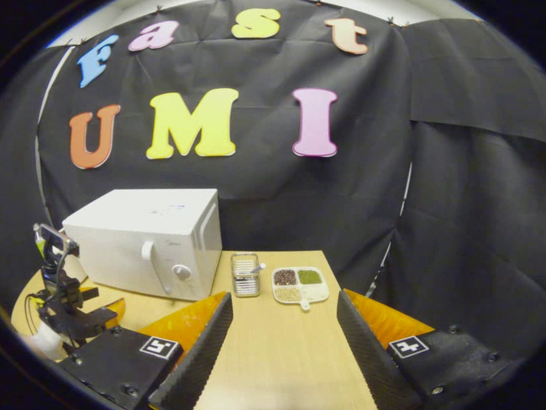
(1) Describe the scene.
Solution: A wooden table stands in front of a black cloth backdrop decorated with colorful letters. On the table are a white appliance, a small metal rack or basket, and a white divided dish holding different foods. Black and orange gripper fingers reach in from the bottom, and some black equipment is at the left.
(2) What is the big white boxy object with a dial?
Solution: It is a microwave oven.
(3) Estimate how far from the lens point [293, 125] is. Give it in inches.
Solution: Approximately 28.9 inches.
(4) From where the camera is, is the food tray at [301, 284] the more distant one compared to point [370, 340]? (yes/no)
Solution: Yes.
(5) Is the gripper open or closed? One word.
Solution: Open
